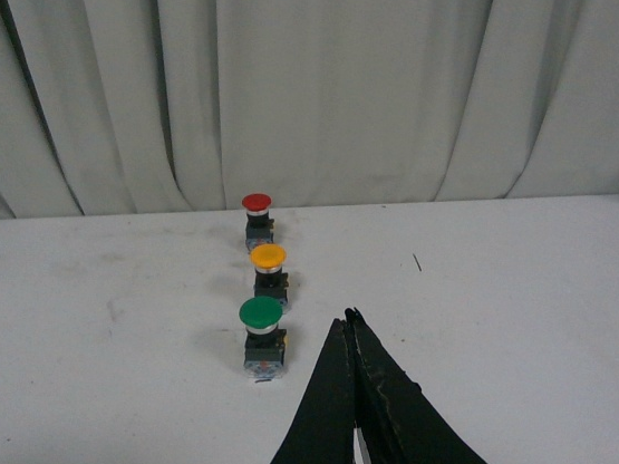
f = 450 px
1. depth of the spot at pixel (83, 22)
About 526 mm
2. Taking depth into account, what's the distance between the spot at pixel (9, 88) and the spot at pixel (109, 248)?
About 242 mm
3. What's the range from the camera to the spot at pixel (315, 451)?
About 63 mm
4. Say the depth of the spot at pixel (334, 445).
About 64 mm
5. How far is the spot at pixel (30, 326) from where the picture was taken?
About 479 mm
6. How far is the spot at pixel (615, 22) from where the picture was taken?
About 551 mm
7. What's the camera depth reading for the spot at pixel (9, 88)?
About 555 mm
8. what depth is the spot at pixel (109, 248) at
About 610 mm
